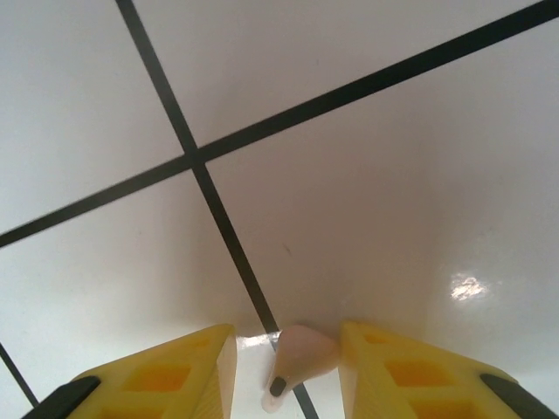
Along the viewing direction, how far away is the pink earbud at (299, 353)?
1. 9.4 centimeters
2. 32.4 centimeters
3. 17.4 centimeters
1

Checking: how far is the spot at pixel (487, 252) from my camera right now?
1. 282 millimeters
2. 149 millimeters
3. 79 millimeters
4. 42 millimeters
3

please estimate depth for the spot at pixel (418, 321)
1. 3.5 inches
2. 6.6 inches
1

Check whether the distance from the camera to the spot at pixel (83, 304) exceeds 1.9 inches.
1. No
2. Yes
2

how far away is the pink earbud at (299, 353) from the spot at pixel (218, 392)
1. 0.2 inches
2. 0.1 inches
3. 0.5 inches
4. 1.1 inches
4

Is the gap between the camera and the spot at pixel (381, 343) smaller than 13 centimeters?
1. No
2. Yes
2

